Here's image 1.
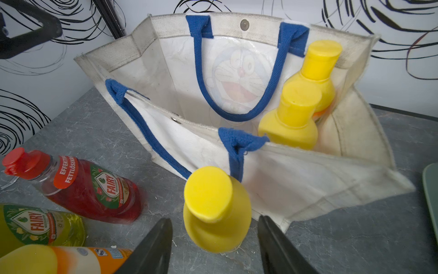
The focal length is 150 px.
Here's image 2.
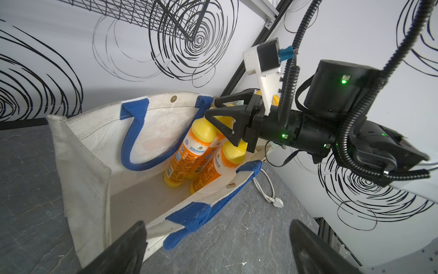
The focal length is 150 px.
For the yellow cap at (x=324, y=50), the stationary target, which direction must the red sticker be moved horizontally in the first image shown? right
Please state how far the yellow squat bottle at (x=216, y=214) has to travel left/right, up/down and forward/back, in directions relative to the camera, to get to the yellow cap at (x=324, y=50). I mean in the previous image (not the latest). right 9.9 centimeters, up 10.9 centimeters, forward 6.0 centimeters
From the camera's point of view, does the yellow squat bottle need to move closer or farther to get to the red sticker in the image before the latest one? farther
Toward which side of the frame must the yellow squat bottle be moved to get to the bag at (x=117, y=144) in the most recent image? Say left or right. left
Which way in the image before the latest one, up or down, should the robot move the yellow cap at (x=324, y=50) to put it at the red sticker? down
